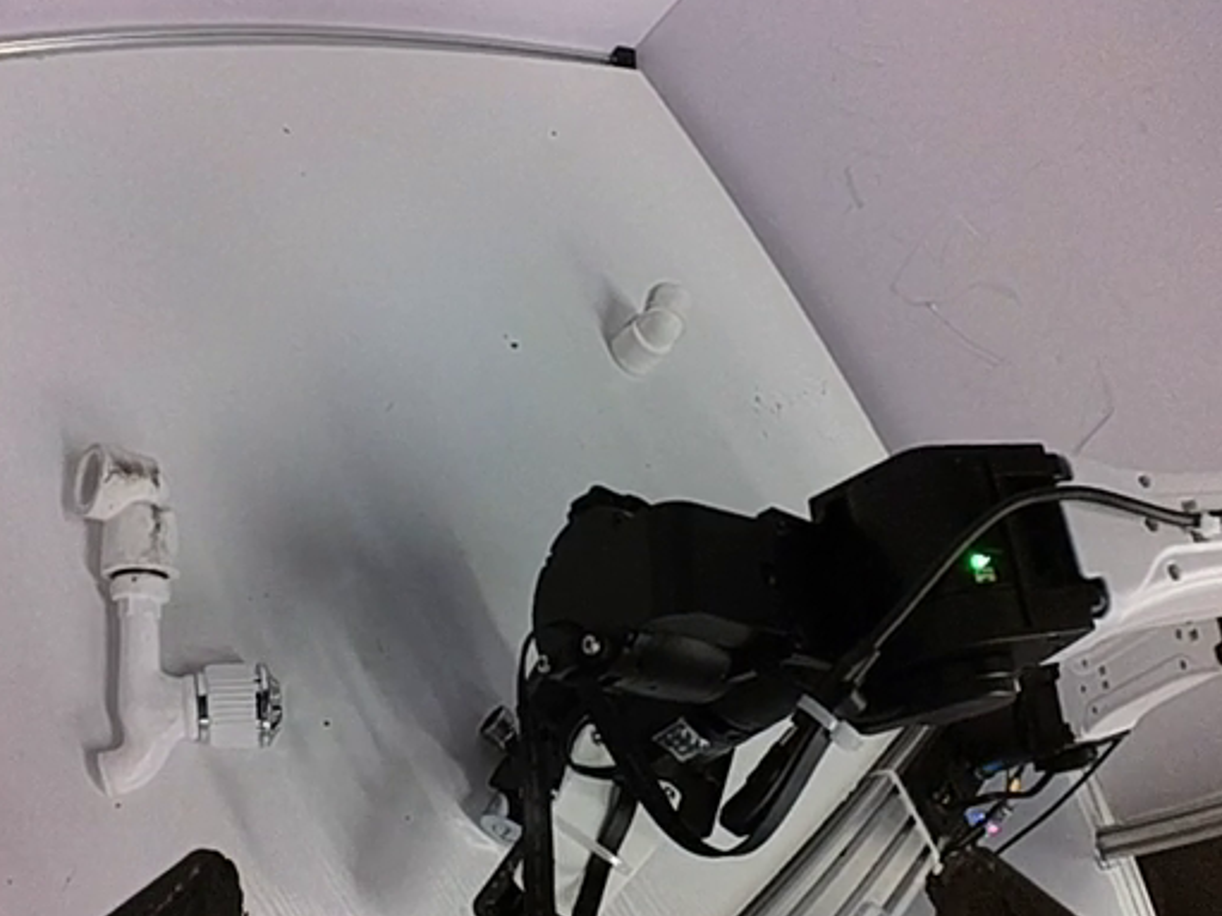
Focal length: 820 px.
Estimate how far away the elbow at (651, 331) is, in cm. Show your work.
Physical size ≈ 7.3 cm
Edges: (621, 367), (684, 292)
Size in the image = √((684 − 621)² + (367 − 292)²) = 98 px
Distance = focal length × physical size ÷ size in the image = 820 × 7.3 ÷ 98 = 61.1 cm
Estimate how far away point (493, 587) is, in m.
0.46
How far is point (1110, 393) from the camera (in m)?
0.64
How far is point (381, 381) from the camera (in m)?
0.47
